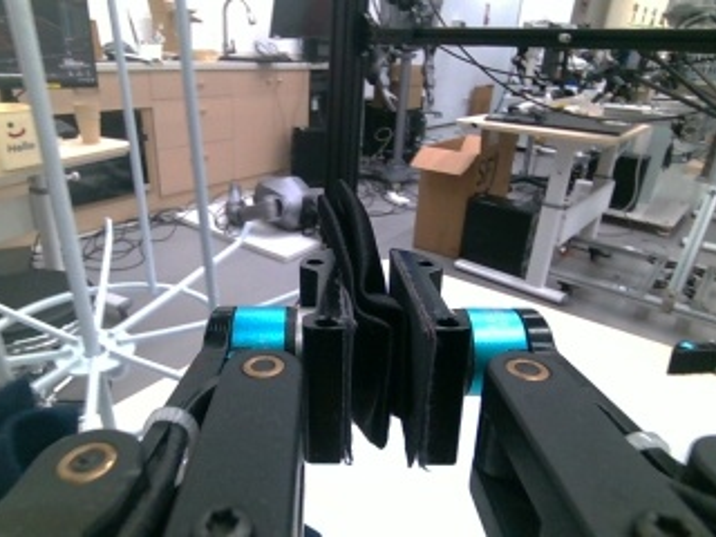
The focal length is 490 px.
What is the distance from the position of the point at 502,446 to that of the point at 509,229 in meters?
2.165

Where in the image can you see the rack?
(57, 224)

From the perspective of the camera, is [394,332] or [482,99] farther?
[482,99]

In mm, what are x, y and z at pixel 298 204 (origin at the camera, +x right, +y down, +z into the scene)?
(-306, -324, 2452)

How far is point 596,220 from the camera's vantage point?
2.578 m

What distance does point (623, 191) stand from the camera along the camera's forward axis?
3048mm

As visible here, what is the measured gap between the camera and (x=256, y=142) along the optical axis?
3.155 metres

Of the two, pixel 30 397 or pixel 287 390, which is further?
pixel 30 397

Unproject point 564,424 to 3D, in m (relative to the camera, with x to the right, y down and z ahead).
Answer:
(0.026, 0.020, 0.063)

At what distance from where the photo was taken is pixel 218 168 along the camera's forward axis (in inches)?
117.13

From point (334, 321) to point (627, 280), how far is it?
2.483m

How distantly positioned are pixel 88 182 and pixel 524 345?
2772 millimetres

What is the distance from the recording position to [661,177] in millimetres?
3494

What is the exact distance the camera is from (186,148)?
275.7 centimetres

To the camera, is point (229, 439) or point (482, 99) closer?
point (229, 439)

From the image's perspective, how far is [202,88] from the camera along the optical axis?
2726 millimetres

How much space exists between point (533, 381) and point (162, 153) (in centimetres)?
288.4

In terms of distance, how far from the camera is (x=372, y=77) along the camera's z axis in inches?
139.36
